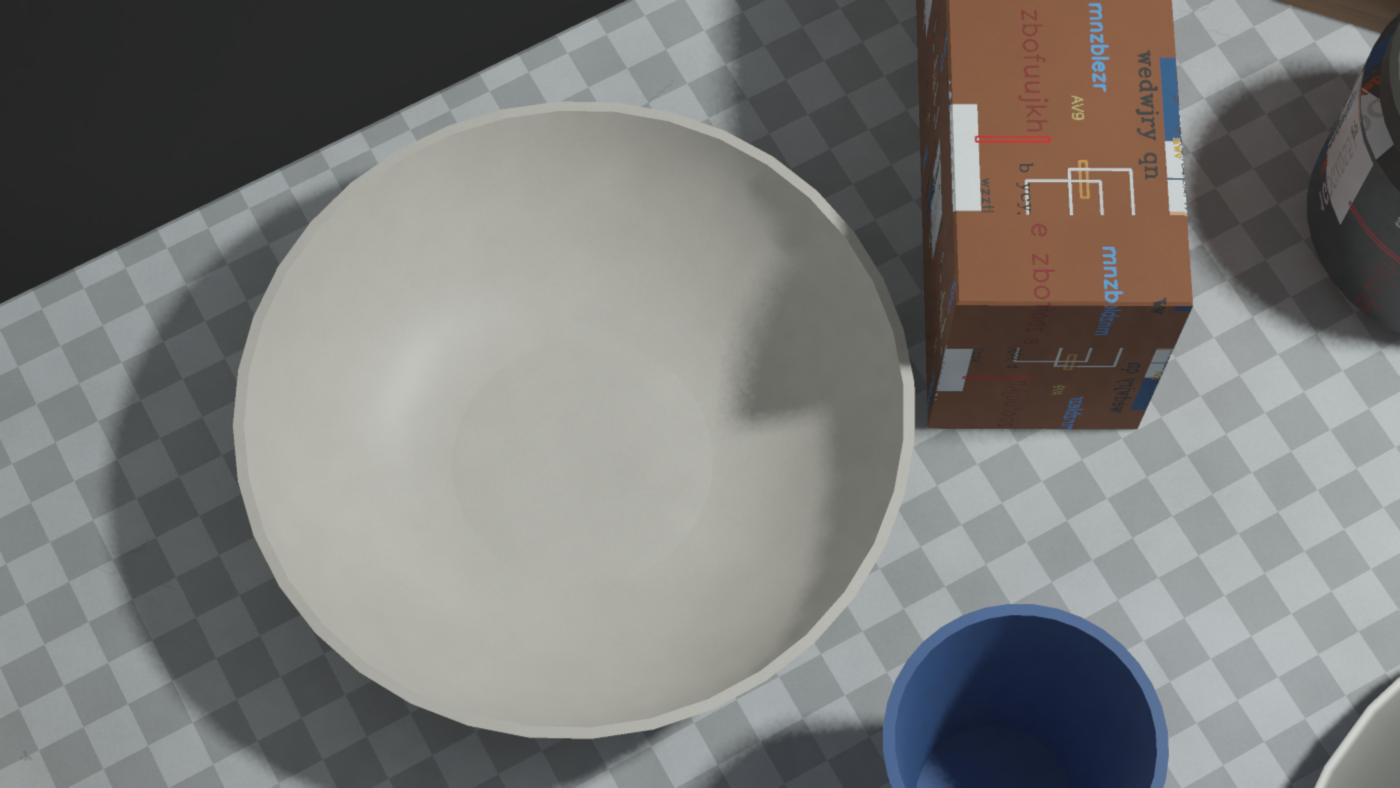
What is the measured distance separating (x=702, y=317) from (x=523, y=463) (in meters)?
0.069

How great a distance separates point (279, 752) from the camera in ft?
2.330

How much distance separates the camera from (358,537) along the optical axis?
2.349 ft

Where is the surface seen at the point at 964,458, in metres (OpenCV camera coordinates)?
(0.078, 0.019, 0.741)

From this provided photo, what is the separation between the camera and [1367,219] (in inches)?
28.11

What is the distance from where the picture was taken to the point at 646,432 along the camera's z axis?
2.428ft

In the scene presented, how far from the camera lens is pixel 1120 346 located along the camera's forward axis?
2.241 ft

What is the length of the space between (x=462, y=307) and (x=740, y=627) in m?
0.130

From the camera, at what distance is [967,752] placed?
705mm

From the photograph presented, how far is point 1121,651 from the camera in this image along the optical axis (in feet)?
2.094

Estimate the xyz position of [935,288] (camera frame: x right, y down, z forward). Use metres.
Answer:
(0.067, -0.030, 0.719)

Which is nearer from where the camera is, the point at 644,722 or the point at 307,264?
the point at 644,722

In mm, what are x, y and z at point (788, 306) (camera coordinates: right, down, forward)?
(26, -26, 737)

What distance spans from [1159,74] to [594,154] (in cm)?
16.6

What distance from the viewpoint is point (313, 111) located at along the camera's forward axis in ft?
5.905

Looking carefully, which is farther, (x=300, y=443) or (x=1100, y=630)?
(x=300, y=443)

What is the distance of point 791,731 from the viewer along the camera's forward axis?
2.335 ft

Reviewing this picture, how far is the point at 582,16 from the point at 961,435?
3.713ft

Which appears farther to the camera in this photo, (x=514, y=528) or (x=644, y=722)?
(x=514, y=528)

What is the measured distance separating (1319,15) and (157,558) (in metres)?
0.394

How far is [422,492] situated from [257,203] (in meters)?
0.110
